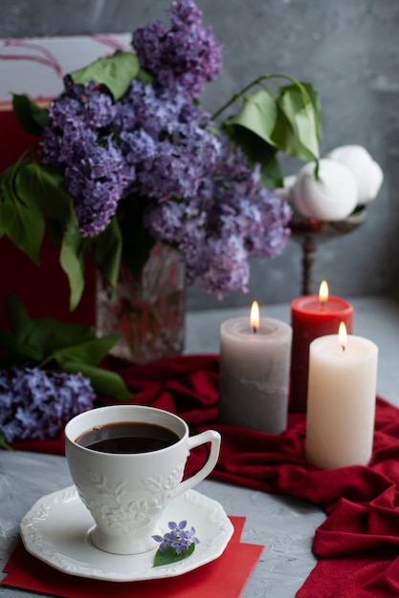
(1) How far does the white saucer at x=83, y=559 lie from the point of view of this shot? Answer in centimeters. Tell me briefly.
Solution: The depth of the white saucer at x=83, y=559 is 102.8 cm.
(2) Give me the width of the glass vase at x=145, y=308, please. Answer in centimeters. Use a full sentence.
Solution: The breadth of the glass vase at x=145, y=308 is about 9.2 cm.
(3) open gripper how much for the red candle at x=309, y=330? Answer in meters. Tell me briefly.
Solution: Edge to edge, the red candle at x=309, y=330 spans 0.054 m.
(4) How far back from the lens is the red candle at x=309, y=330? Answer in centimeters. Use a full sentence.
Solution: Looking through the camera, the red candle at x=309, y=330 is about 128.2 cm away.
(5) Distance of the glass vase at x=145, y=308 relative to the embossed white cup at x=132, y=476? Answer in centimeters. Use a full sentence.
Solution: From the embossed white cup at x=132, y=476 to the glass vase at x=145, y=308 it is 41.2 cm.
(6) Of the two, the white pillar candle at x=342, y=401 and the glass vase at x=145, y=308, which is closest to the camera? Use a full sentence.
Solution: Of the white pillar candle at x=342, y=401 and the glass vase at x=145, y=308, nearest the camera position is the white pillar candle.
